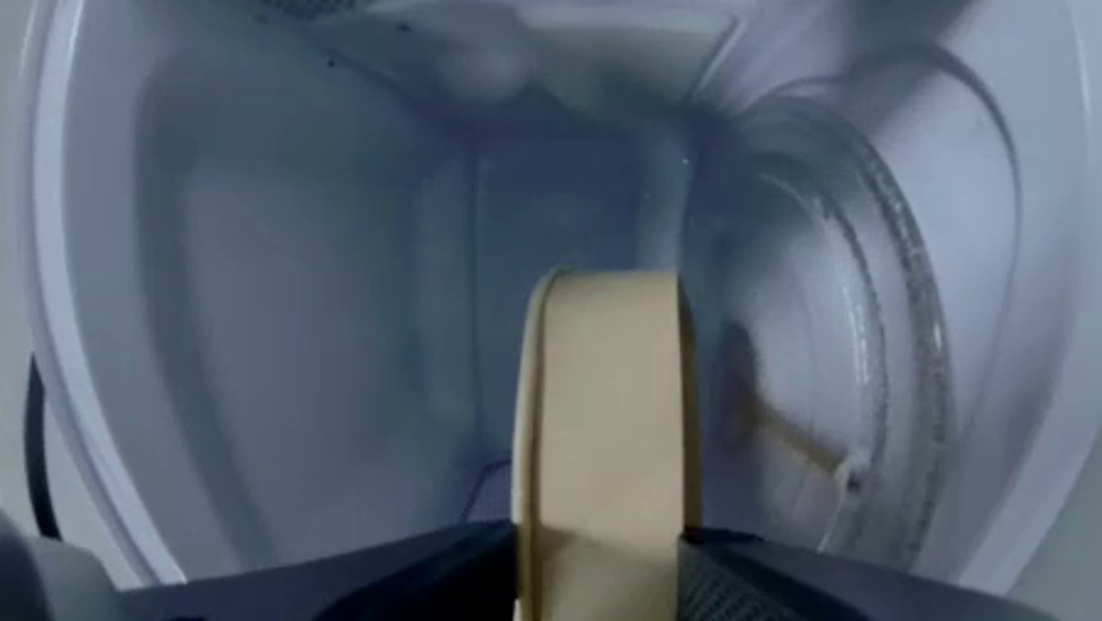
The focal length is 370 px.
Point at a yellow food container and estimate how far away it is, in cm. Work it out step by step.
Position in the image: (602, 487)
Opposite edges: (514, 492), (698, 492)
Size in the image = 698 − 514 = 184 px
Physical size ≈ 5.2 cm
Distance = focal length × physical size / size in the image = 370 × 5.2 / 184 = 10.5 cm
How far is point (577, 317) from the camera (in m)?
0.11
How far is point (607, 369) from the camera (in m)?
0.10
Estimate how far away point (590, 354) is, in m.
0.10
